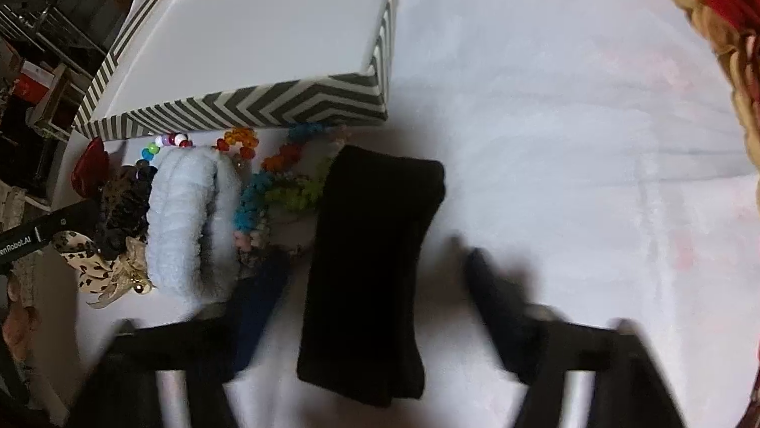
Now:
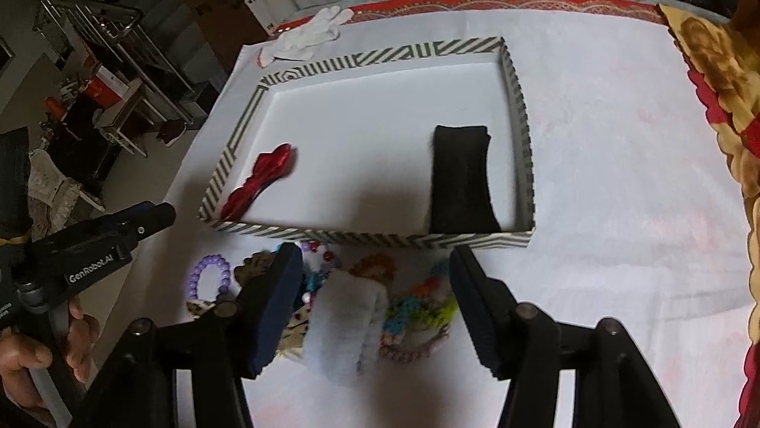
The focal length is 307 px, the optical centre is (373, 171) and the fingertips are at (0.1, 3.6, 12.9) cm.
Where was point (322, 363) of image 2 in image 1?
[160, 276]
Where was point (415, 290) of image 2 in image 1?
[265, 162]
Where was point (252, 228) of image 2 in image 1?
[119, 127]
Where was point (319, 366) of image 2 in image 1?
[160, 281]
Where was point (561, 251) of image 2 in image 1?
[484, 88]
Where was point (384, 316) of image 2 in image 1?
[232, 203]
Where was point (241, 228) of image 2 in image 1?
[113, 131]
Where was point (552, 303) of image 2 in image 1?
[480, 158]
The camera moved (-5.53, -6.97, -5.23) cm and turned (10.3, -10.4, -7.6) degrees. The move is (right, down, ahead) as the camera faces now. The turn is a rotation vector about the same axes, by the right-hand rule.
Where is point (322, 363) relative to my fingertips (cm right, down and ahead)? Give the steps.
In image 1: (160, 276)
Lens distortion: too large to triangulate
Depth ~ 17.7 cm
Right of the camera ~ -3.4 cm
Down from the camera ~ 13.1 cm
From the fingertips = (right, down, depth) - fingertips = (-3.4, 13.1, 17.7) - (0.1, 3.6, 12.9) = (-3.5, 9.5, 4.8) cm
Would closing now pinch that exact spot? no
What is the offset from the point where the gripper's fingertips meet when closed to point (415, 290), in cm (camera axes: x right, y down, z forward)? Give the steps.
In image 1: (265, 162)
Lens distortion: small
With the camera's turn undone = (265, 162) rotated by (-10.3, 10.4, 7.6) degrees = (322, 207)
Disparity in x = 322 - 415 = -93 px
Pixels from centre = 322 - 373 = -51 px
Depth = (focal length * move right - pixels from centre * move ahead) / disparity = (307 * (-5.53) - (-51) * (-5.23)) / (-93) = (-1697.71 - 266.73) / (-93) = -1964.44 / (-93) = 21.1 cm
Right of the camera ~ 3.1 cm
Down from the camera ~ 8.7 cm
From the fingertips = (right, down, depth) - fingertips = (3.1, 8.7, 21.1) - (0.1, 3.6, 12.9) = (3.0, 5.1, 8.2) cm
Would closing now pinch that exact spot? no
